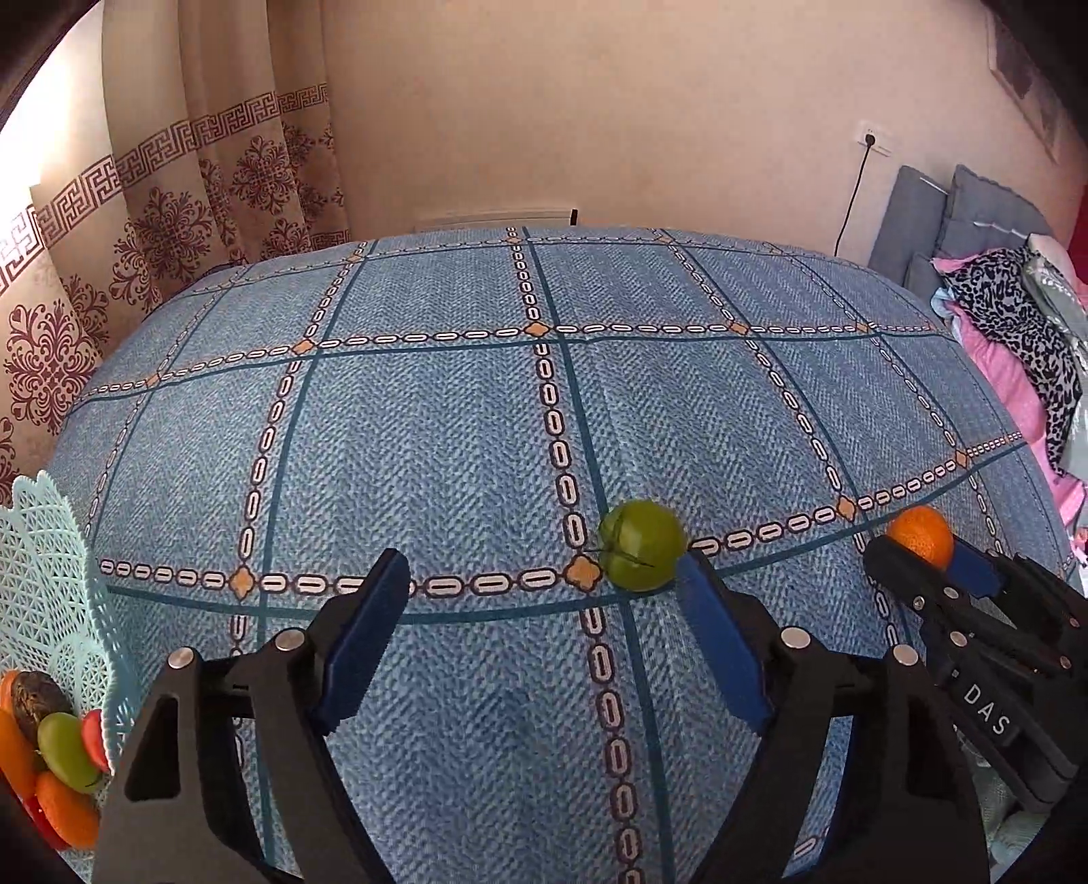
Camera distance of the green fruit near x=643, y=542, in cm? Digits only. 12.2
